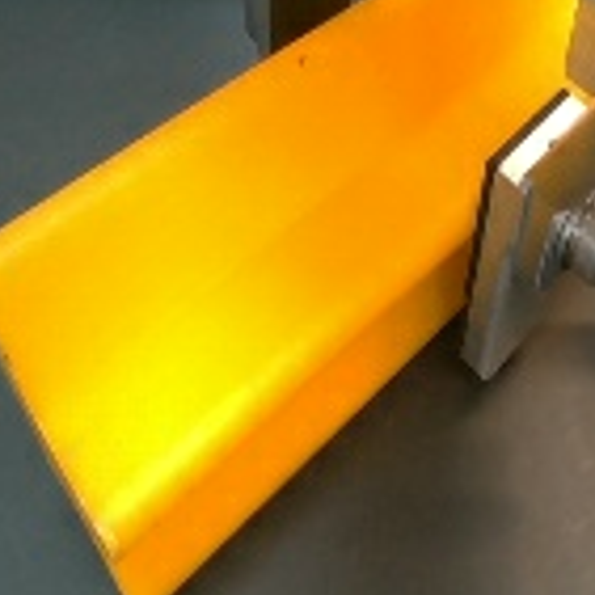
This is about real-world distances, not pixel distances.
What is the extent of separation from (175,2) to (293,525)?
0.525 ft

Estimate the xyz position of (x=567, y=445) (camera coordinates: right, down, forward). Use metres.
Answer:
(0.054, 0.022, 0.128)

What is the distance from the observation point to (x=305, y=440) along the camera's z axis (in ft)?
0.381

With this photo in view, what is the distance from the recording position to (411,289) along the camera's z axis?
11.4cm

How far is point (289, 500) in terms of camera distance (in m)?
0.126

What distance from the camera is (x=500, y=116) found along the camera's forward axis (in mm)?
127

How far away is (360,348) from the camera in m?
0.112

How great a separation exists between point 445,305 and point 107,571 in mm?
73

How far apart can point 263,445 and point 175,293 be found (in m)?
0.023

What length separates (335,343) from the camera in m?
0.107

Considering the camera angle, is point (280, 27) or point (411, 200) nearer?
point (411, 200)

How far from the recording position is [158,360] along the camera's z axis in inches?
4.02

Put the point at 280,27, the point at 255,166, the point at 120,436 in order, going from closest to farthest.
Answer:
the point at 120,436
the point at 255,166
the point at 280,27

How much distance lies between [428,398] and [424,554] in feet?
0.090

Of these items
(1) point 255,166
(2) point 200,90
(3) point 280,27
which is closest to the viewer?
(1) point 255,166

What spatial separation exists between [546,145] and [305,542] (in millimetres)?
67

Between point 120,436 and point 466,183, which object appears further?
point 466,183

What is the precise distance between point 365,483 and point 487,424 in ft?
0.090

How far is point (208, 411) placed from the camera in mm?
99

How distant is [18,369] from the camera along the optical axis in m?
0.101

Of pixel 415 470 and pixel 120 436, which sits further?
pixel 415 470

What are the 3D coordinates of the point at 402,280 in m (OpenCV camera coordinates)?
(0.018, -0.002, 0.112)

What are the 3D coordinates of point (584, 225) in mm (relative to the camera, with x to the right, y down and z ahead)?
(47, -9, 106)
